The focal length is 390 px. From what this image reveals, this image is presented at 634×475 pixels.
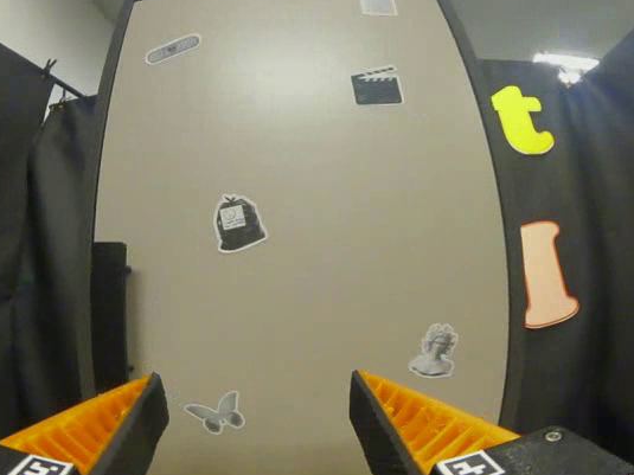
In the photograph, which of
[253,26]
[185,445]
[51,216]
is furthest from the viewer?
[51,216]

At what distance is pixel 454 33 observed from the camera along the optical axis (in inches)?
12.84

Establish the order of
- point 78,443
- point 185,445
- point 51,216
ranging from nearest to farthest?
point 78,443 → point 185,445 → point 51,216

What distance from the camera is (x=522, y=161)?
3.552 ft

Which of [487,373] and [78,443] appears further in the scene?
[487,373]

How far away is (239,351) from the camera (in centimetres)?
28.9

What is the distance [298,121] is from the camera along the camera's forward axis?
1.033 feet

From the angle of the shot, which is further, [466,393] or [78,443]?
[466,393]

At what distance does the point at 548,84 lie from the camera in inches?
41.59

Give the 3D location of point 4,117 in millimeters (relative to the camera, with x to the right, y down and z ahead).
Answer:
(-977, -418, 828)

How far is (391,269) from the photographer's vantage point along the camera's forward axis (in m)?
0.298

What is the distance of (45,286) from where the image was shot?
80.2 centimetres

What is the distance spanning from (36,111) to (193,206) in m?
1.153

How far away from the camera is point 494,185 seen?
1.003 feet

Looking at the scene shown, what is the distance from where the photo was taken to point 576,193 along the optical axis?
0.930m

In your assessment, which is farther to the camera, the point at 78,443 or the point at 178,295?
the point at 178,295

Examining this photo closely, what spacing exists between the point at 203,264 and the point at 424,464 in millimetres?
250

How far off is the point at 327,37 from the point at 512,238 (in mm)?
276

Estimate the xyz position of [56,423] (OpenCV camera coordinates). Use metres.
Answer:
(-0.080, 0.072, 0.087)

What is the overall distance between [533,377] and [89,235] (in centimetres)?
110.2

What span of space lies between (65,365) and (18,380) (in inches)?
6.19

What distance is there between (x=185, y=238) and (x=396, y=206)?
0.583 feet

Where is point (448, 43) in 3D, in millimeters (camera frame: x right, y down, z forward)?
(145, -220, 326)
